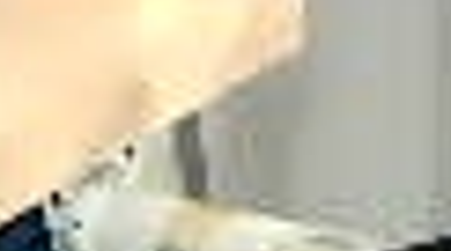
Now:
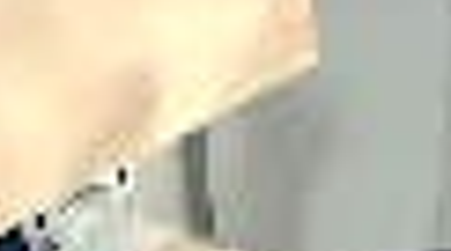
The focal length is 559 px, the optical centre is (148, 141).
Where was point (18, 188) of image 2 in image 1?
[29, 171]
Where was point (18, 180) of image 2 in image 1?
[28, 165]
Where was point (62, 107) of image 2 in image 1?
[69, 88]
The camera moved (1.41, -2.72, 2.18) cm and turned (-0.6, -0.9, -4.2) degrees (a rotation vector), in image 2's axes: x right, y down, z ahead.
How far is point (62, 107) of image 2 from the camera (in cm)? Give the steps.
Same point in image 1: (69, 88)
Lens distortion: small
Without the rotation = (69, 88) rotated by (0.6, 0.9, 4.2) degrees = (82, 77)
Disparity in y = 77 - 107 = -30 px
Pixels from centre = 77 - 141 = -64 px
Depth = (focal length · move down - pixels from centre · move ahead) / disparity = (559 · (-2.72) - (-64) · 2.18) / (-30) = (-1520.48 - (-139.52)) / (-30) = -1380.96 / (-30) = 46.0 cm
